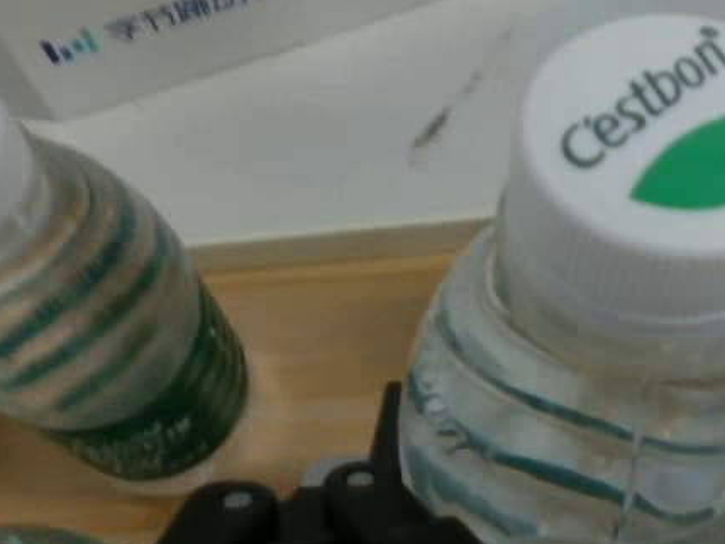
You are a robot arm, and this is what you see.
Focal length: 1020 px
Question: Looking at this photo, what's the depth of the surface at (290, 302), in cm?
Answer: 36.0 centimeters.

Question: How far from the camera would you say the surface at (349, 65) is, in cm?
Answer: 40.5 centimeters.

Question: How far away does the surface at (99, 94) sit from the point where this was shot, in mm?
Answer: 395 millimeters.

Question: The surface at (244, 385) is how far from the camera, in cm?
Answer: 30.9 centimeters.

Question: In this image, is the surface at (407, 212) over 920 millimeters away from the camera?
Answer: No.

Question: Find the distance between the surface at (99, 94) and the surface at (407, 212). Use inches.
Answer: 5.0 inches.

